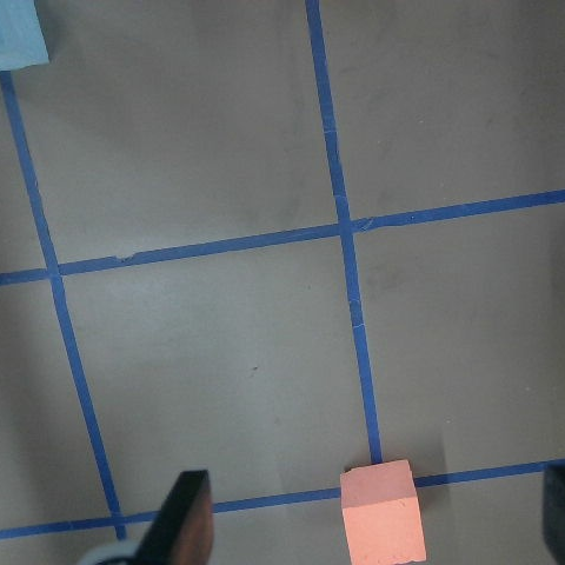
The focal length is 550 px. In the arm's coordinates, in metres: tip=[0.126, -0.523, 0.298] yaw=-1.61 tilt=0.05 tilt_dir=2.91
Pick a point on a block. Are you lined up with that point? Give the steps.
Block: pixel (379, 494)
Going straight down, the gripper lands at: (351, 295)
Error right in the image ≈ 0.018 m
Error up in the image ≈ -0.157 m
Image right, in the arm's axes = (cos(yaw), sin(yaw)) = (cos(-1.61), sin(-1.61)) = (-0.039, -0.999)
Image up, in the arm's axes = (-sin(yaw), cos(yaw)) = (0.999, -0.039)
Move = error right · image right + error up · image up = 0.018 · (-0.039, -0.999) + (-0.157) · (0.999, -0.039) = (-0.158, -0.012) m
Goal = tip + move = (0.126, -0.523) + (-0.158, -0.012) = (-0.032, -0.535) m
Length of the move = √((-0.158)² + (-0.012)²) = 0.158 m
Lined up (within 0.02 m)? 0.158 ≥ 0.02, so no
